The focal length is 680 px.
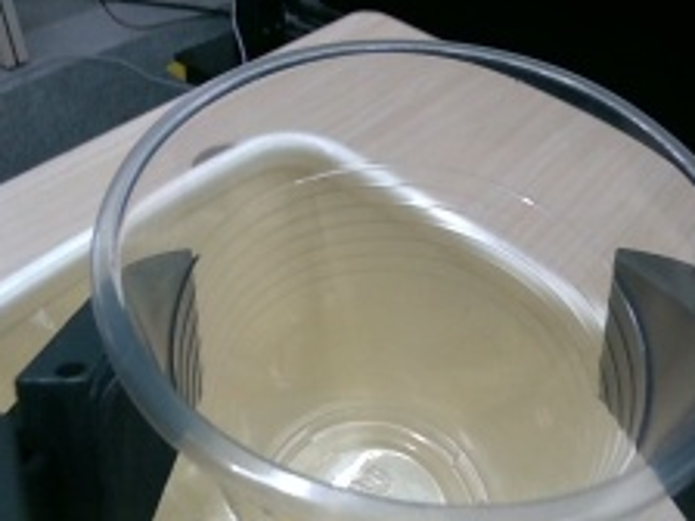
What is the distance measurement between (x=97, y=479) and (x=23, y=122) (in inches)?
62.43

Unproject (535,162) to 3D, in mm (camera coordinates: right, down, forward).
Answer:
(31, -16, 111)

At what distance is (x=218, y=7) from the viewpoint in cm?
187.2

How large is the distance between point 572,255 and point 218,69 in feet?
5.16

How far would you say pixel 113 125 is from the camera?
148.2 centimetres

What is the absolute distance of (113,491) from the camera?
0.242ft

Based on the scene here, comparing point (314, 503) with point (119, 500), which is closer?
point (314, 503)

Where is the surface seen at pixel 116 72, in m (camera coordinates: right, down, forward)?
(-0.557, -0.454, 1.621)

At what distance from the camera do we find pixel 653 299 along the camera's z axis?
93mm

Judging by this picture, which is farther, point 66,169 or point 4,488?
point 66,169

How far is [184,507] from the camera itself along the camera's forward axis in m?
0.28

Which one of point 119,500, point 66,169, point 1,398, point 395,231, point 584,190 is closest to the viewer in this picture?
point 119,500

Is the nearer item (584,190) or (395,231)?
(584,190)

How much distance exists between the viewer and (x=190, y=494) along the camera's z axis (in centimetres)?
28.6

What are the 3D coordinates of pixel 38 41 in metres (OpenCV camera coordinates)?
(-0.773, -0.549, 1.681)

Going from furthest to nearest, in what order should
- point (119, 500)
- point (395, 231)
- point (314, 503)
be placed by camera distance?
point (395, 231) → point (119, 500) → point (314, 503)

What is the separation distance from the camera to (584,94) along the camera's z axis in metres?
0.10

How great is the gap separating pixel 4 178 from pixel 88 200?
1.07 metres

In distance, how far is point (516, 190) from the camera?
11.7 centimetres

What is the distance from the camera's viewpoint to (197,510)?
284 millimetres

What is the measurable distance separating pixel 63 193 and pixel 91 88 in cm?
127.6

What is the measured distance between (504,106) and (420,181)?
0.076 ft

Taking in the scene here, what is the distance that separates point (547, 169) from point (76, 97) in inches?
63.47
